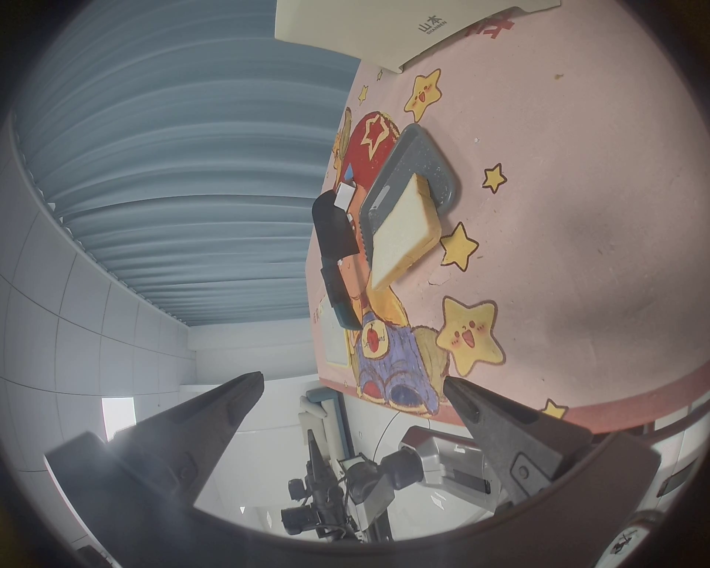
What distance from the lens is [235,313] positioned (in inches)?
109.36

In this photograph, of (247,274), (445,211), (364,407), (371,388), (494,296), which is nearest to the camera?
(494,296)

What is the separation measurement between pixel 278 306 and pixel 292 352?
109.2 cm

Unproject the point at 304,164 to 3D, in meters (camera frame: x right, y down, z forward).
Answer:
(-0.281, -0.669, 0.946)

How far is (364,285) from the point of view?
0.308 metres

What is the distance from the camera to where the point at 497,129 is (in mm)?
87

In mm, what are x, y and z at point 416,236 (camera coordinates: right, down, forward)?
(46, -35, 136)

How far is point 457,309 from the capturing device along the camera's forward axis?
0.461 ft

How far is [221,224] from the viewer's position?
116.2cm

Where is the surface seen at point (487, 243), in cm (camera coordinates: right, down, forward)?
(9.0, -2.8, 11.2)

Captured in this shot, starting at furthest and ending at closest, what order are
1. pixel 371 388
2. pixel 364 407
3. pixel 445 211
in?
pixel 364 407, pixel 371 388, pixel 445 211

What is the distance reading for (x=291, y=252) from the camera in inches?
66.70

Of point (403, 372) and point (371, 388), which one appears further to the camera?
point (371, 388)

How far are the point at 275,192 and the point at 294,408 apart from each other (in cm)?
371.3

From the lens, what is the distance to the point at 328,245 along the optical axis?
0.310 metres

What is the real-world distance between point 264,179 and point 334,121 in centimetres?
50.3

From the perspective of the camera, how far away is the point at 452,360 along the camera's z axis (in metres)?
0.145

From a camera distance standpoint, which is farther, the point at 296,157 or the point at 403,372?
the point at 296,157

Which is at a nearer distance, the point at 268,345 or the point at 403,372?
the point at 403,372

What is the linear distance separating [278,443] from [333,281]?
4.337 meters

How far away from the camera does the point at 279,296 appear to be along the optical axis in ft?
8.265

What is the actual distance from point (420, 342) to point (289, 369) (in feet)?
12.218

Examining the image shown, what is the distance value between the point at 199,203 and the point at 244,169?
1.289 ft
